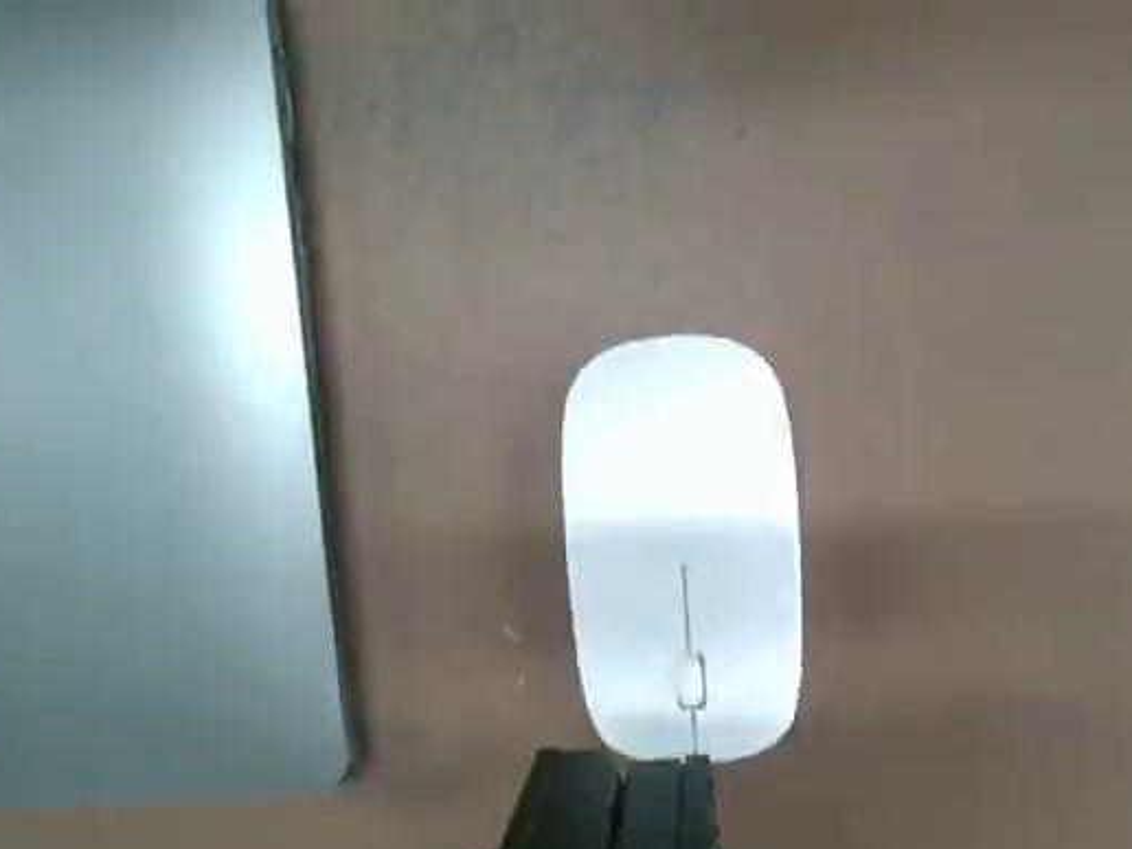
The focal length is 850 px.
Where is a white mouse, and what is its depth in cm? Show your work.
Pixel: (678, 439)
Edge pixels: (566, 554), (800, 543)
Apparent size = sqrt((800 - 566)^2 + (554 - 543)^2) = 234 px
True size ≈ 5.9 cm
Depth = focal length * true size / apparent size = 850 * 5.9 / 234 = 21.4 cm
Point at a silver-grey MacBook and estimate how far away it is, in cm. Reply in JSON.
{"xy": [156, 659], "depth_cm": 22.6}
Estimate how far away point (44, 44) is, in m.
0.20
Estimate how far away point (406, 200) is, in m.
0.22
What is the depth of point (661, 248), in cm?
21.8
